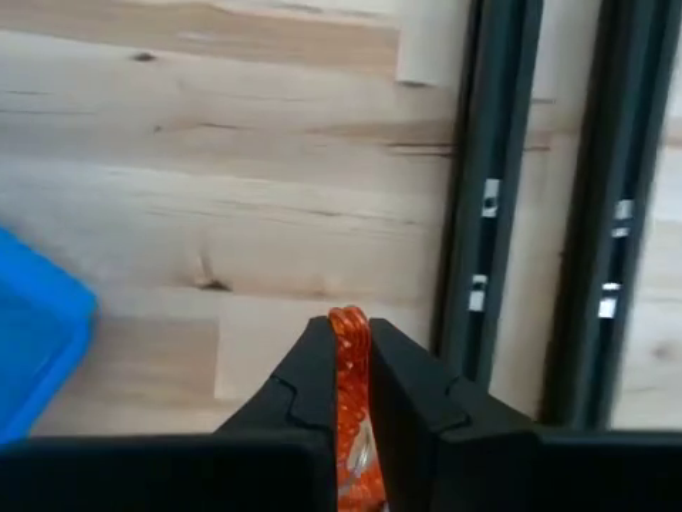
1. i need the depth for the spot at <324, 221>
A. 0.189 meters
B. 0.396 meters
A
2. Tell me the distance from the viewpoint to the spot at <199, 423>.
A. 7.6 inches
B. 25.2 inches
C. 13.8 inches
A
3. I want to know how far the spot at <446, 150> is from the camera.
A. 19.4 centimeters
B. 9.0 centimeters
A
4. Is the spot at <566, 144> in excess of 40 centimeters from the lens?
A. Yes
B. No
B
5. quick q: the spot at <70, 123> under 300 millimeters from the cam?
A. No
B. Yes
B
